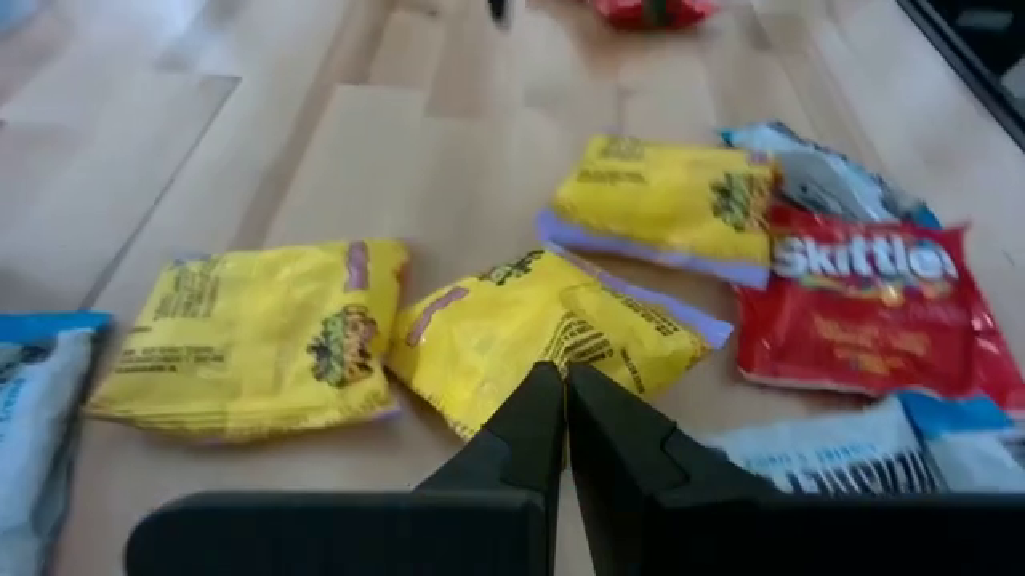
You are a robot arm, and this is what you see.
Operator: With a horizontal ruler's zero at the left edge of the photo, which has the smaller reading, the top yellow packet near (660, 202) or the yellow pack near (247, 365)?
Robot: The yellow pack.
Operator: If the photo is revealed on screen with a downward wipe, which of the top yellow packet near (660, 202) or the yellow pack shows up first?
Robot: The top yellow packet.
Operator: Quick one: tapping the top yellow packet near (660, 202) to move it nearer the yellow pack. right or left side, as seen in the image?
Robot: Right.
